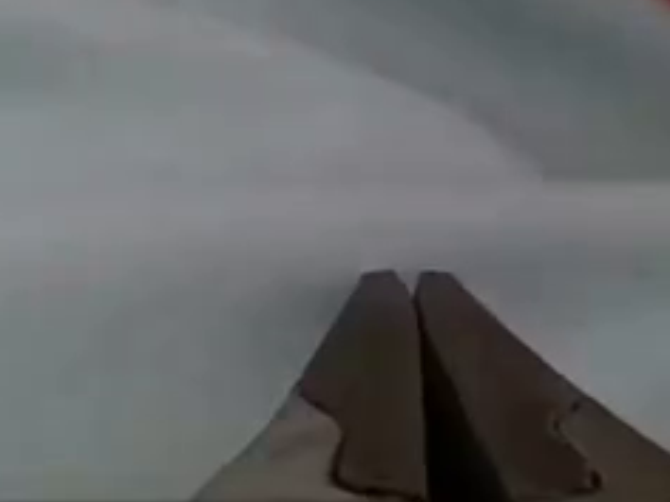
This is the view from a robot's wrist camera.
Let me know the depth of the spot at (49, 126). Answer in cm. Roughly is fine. 16 centimetres.
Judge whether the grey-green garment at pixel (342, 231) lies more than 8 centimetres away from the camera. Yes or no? Yes.
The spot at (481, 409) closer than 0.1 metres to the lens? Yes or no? Yes.
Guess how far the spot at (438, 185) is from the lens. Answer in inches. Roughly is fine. 6 inches.
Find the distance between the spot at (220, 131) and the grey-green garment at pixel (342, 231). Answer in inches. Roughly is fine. 1 inch.
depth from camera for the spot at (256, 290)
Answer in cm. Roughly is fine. 15 centimetres.
